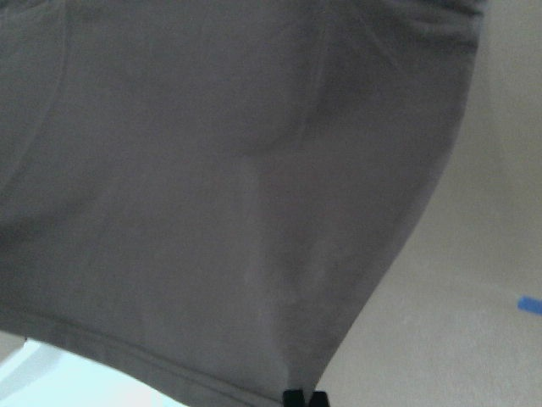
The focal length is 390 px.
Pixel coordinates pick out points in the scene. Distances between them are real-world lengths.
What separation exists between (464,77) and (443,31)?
38mm

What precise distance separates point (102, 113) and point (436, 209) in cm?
31.6

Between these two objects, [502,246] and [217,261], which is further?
[217,261]

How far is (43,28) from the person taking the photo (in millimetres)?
417

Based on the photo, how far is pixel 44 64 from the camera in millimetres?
415

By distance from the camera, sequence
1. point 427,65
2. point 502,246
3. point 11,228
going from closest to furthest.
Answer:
point 502,246 → point 427,65 → point 11,228

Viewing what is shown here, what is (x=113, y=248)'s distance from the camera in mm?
359

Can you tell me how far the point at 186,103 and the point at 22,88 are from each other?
0.202 meters

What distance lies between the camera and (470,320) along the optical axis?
0.287m

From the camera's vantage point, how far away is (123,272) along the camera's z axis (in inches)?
13.81

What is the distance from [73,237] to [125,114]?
12.8cm

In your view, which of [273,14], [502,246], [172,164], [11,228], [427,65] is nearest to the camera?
[502,246]

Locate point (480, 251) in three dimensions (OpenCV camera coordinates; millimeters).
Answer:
(150, 35, 281)

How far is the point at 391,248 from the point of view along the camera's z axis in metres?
0.301

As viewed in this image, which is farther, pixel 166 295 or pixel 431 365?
pixel 166 295

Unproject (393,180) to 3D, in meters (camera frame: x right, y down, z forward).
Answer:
(0.093, -0.017, 0.300)

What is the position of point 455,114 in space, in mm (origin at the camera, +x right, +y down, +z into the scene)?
(133, -63, 284)

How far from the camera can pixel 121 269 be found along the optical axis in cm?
35.2

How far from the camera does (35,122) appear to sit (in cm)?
40.6

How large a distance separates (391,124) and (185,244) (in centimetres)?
19.8

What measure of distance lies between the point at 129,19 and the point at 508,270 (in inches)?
15.51

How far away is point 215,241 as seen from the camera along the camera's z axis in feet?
1.097

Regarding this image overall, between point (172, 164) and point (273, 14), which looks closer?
point (273, 14)
